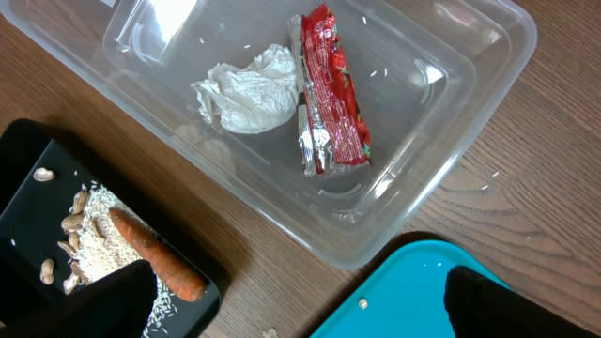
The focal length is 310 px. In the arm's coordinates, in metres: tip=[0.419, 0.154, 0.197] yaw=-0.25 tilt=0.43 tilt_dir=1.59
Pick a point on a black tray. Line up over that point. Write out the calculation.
Black tray: pixel (34, 211)
Spot straight below the gripper: (324, 197)
Error right in the image ≈ -0.320 m
Error up in the image ≈ -0.026 m
Image right, in the arm's axes = (cos(yaw), sin(yaw)) = (cos(-0.25), sin(-0.25)) = (0.969, -0.247)
Image up, in the arm's axes = (-sin(yaw), cos(yaw)) = (0.247, 0.969)
Move = error right · image right + error up · image up = -0.320 · (0.969, -0.247) + (-0.026) · (0.247, 0.969) = (-0.317, 0.054) m
Goal = tip + move = (0.419, 0.154) + (-0.317, 0.054) = (0.102, 0.208) m
Distance to move = √((-0.317)² + 0.054²) = 0.322 m
Lined up before moving (within 0.02 m)? 0.322 ≥ 0.02, so no
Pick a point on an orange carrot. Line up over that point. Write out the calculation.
Orange carrot: pixel (182, 280)
Spot straight below the gripper: (324, 197)
Error right in the image ≈ -0.132 m
Error up in the image ≈ -0.080 m
Image right, in the arm's axes = (cos(yaw), sin(yaw)) = (cos(-0.25), sin(-0.25)) = (0.969, -0.247)
Image up, in the arm's axes = (-sin(yaw), cos(yaw)) = (0.247, 0.969)
Move = error right · image right + error up · image up = -0.132 · (0.969, -0.247) + (-0.080) · (0.247, 0.969) = (-0.148, -0.045) m
Goal = tip + move = (0.419, 0.154) + (-0.148, -0.045) = (0.271, 0.109) m
Distance to move = √((-0.148)² + (-0.045)²) = 0.155 m
Lined up before moving (within 0.02 m)? 0.155 ≥ 0.02, so no
